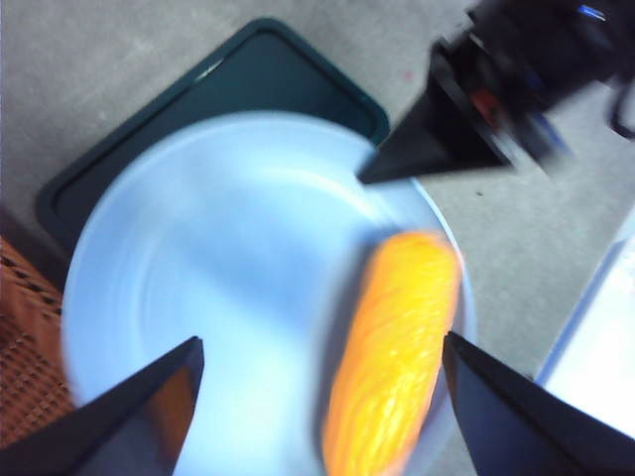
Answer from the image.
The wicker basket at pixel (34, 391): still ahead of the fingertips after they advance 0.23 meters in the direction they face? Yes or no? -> No
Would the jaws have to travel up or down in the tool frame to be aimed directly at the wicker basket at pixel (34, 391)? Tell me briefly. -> You'd move down.
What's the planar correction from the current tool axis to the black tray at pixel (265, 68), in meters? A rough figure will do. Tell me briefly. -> Shift 0.06 meters to the left and 0.07 meters up.
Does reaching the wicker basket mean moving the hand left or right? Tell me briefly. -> Left for the wicker basket.
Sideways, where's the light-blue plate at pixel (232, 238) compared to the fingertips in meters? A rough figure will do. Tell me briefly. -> It's 0.05 meters to the left.
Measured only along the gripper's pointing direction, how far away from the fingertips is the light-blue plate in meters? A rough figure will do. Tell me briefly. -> Estimated 0.13 meters.
